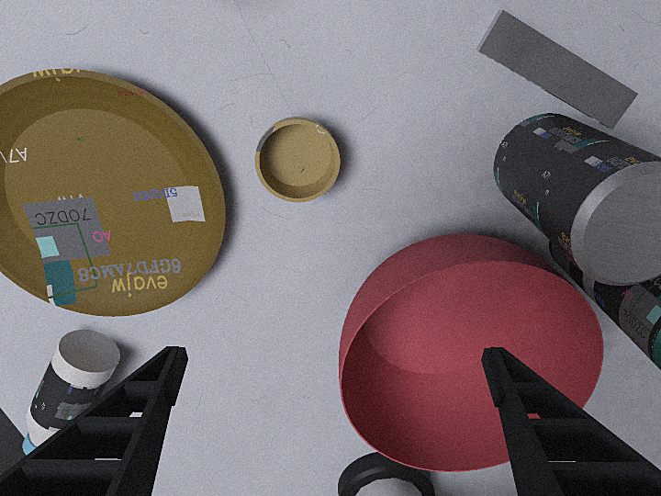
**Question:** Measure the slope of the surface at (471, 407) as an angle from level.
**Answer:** about 71°

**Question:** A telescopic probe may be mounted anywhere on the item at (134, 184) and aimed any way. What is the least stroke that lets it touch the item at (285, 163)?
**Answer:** about 2.5cm

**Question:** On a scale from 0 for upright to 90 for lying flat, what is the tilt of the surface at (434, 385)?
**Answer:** about 34°

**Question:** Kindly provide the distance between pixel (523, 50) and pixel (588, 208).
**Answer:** about 12.8cm

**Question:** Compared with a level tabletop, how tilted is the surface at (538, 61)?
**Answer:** about 0°

